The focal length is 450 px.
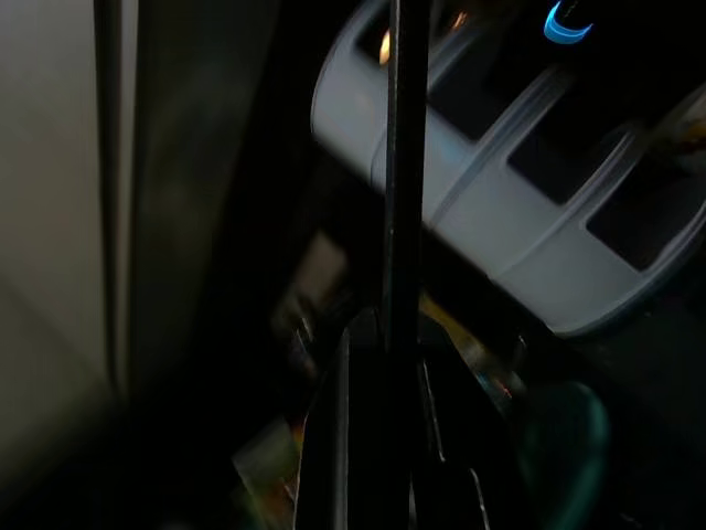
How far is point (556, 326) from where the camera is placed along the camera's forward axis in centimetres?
43.3

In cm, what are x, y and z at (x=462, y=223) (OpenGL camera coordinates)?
(11.1, 3.4, -44.2)

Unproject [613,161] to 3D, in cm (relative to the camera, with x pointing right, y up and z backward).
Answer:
(24.6, 9.0, -41.3)

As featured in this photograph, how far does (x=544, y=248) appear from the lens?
1.347 ft

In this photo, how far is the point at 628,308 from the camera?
15.52 inches

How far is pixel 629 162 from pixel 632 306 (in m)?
0.136

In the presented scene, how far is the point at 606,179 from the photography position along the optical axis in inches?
16.00

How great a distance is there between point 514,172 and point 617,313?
0.517 feet

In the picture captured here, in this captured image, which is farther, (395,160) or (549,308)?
(549,308)

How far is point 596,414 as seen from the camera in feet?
1.109

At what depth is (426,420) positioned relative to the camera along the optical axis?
70mm

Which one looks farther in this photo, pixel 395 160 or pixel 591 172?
pixel 591 172

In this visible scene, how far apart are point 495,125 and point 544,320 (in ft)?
0.655

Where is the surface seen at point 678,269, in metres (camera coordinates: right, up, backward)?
(0.285, -0.011, -0.381)

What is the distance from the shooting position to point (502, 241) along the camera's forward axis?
1.401 ft

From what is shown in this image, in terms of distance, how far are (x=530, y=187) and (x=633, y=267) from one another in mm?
115

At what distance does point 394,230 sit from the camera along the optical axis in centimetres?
7.9

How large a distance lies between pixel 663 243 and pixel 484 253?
0.154 m

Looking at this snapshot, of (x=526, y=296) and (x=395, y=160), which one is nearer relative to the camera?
(x=395, y=160)

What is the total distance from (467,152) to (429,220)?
0.257 feet

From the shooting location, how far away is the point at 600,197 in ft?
1.325
